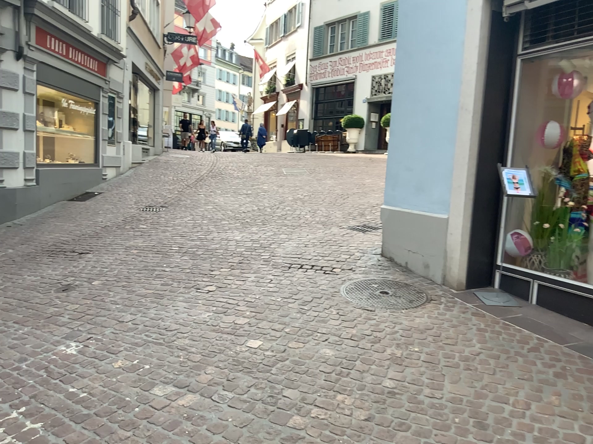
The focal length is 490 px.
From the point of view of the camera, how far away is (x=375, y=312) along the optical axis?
3.71m

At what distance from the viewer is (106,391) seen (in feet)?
8.61

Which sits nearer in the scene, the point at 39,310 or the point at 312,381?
the point at 312,381

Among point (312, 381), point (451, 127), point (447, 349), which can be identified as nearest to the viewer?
point (312, 381)

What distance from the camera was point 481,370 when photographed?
2836mm

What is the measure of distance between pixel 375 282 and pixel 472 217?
3.39 feet

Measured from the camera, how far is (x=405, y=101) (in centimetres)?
483

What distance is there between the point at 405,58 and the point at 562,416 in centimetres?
354

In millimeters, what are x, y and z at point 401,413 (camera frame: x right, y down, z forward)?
(533, 938, 2391)

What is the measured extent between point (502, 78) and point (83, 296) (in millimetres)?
4011

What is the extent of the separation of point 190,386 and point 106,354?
2.40 ft

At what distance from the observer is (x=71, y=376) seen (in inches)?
109

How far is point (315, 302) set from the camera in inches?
153

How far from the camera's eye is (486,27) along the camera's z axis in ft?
13.6

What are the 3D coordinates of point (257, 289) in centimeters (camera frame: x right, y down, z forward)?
(-30, 58, 421)

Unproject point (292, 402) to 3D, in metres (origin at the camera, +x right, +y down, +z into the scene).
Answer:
(0.00, 0.91, 2.48)

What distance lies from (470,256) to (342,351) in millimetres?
1916

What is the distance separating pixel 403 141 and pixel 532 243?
59.3 inches

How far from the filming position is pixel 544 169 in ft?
14.7

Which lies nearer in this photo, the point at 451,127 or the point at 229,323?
the point at 229,323

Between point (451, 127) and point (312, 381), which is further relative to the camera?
point (451, 127)

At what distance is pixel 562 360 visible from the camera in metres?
2.98

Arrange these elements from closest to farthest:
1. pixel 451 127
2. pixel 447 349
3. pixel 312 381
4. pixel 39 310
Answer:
pixel 312 381 → pixel 447 349 → pixel 39 310 → pixel 451 127
